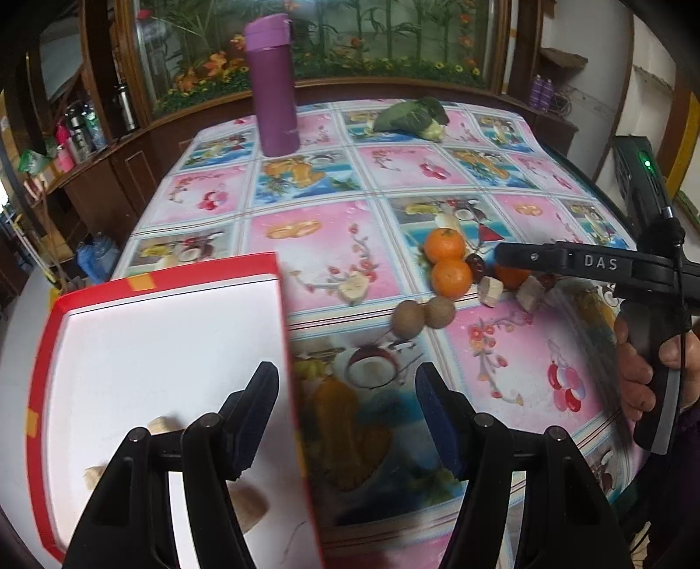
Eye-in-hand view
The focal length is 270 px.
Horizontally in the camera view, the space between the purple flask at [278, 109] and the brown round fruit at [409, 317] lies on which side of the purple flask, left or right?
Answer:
right
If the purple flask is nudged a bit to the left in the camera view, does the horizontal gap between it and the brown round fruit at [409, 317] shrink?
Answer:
no
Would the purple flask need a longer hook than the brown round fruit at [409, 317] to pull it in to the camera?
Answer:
yes
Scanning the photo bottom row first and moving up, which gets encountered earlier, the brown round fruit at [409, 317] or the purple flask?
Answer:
the brown round fruit
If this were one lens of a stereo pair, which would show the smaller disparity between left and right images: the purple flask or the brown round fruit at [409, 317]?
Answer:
the purple flask
